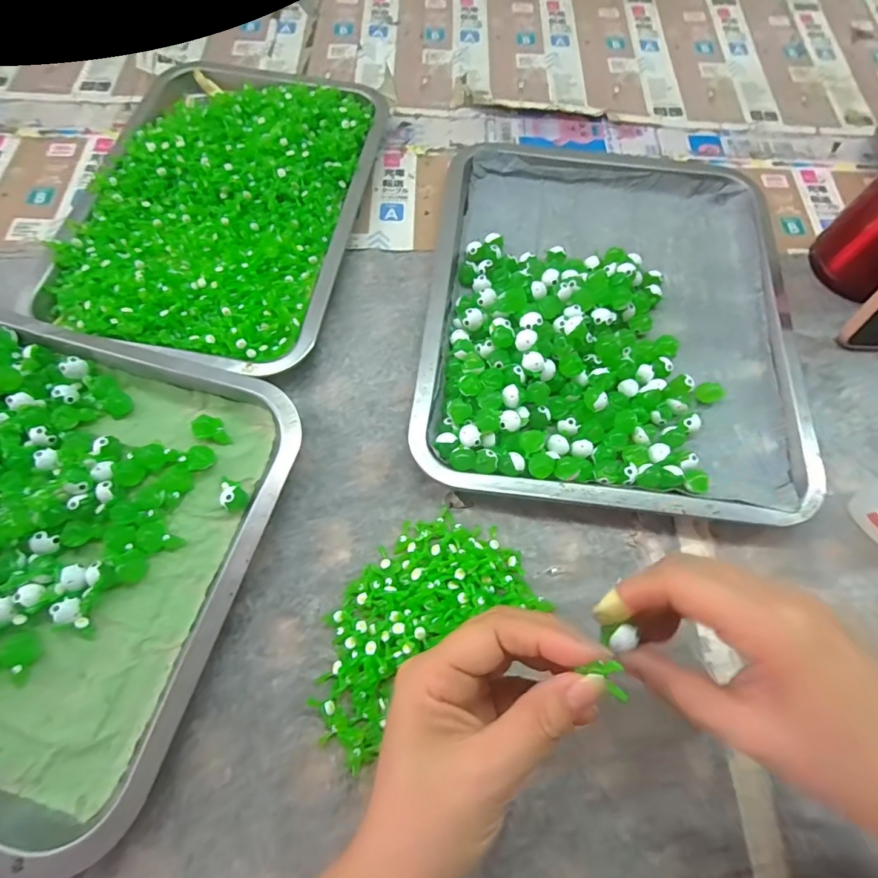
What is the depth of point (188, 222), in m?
0.363
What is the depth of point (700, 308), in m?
0.333
